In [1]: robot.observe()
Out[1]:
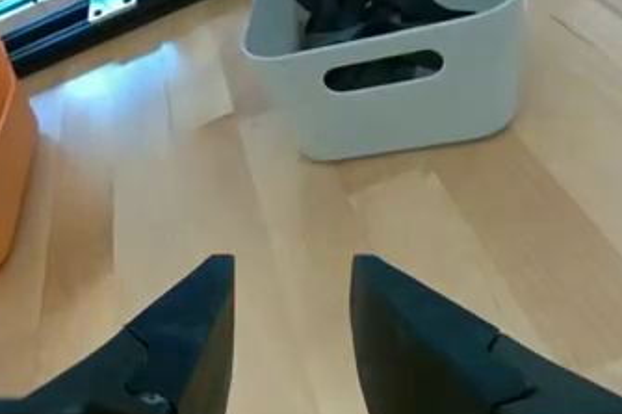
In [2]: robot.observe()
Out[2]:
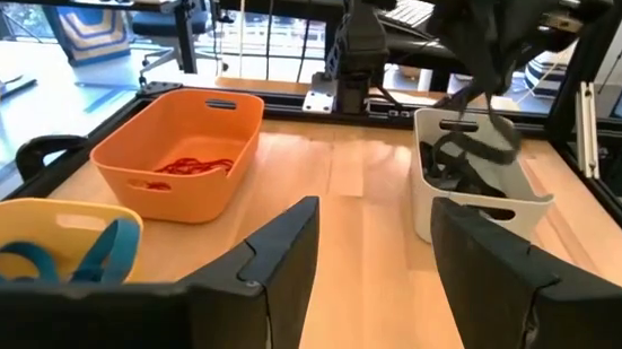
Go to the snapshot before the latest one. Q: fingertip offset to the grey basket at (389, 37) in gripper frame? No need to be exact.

For the tool tip to get to the grey basket at (389, 37), move it 58 mm right, 19 mm up and 191 mm forward.

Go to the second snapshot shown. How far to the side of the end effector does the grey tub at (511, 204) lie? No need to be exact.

The sideways correction needed to align the end effector with the grey tub at (511, 204) is 156 mm right.

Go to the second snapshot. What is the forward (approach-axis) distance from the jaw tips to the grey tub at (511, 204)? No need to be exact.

The gripper's remaining advance to be level with the grey tub at (511, 204) is 227 mm.

